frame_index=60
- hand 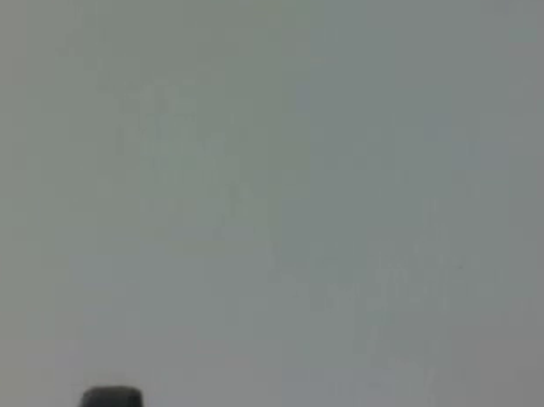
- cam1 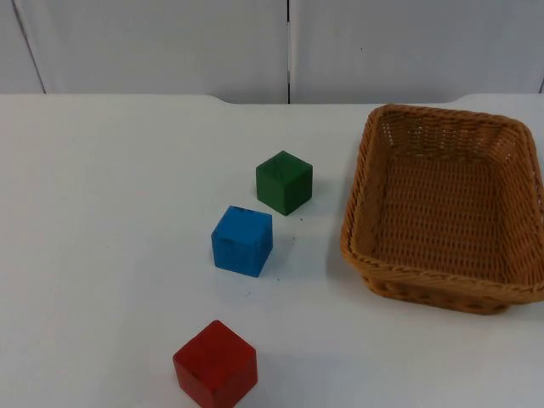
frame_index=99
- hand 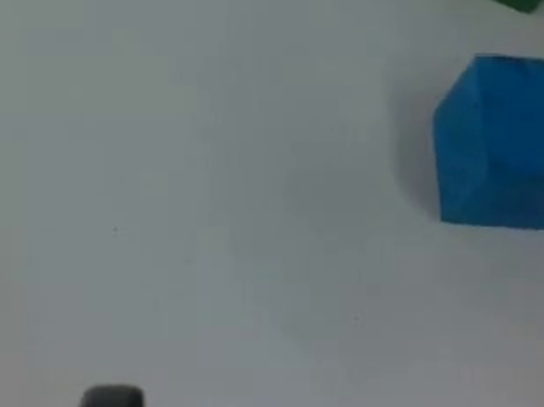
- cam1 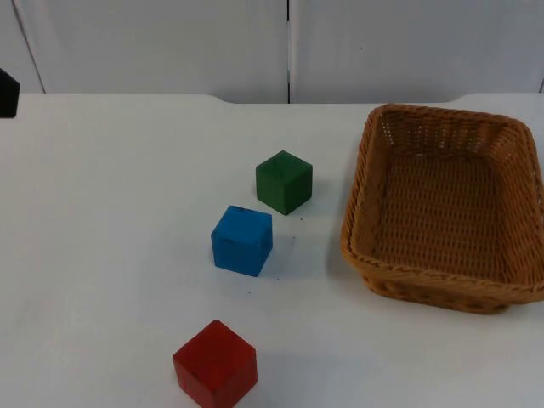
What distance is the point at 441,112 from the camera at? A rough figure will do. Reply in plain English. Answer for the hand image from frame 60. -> Roughly 67 centimeters.
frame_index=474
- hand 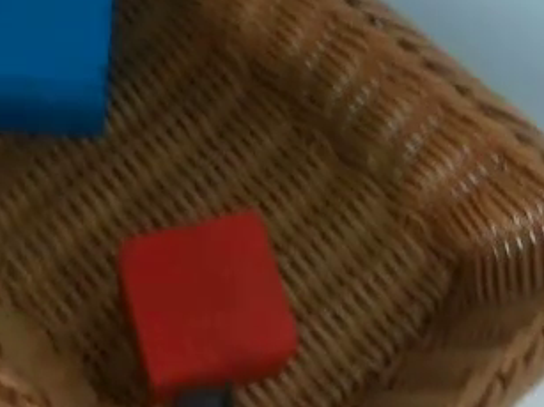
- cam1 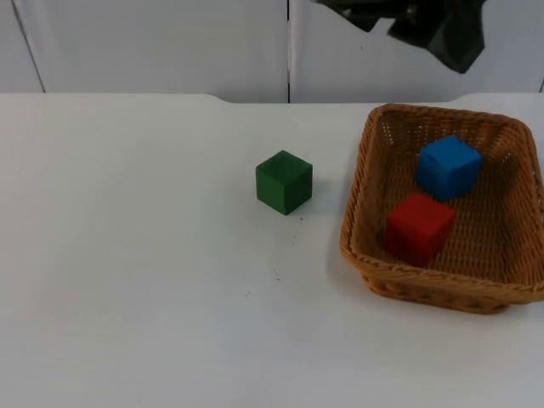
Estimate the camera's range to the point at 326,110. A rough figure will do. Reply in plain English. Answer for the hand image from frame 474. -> Depth: 42 centimeters.
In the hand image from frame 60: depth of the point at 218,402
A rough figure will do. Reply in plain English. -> It's roughly 52 centimeters from the lens.
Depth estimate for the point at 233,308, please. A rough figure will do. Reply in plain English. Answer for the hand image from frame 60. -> Depth: 56 centimeters.
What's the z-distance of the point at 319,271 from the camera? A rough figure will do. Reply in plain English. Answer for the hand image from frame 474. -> About 41 centimeters.
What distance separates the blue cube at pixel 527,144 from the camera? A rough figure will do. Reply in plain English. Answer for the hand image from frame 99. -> About 40 centimeters.
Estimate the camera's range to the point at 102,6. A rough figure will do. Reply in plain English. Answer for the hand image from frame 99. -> 45 centimeters or so.
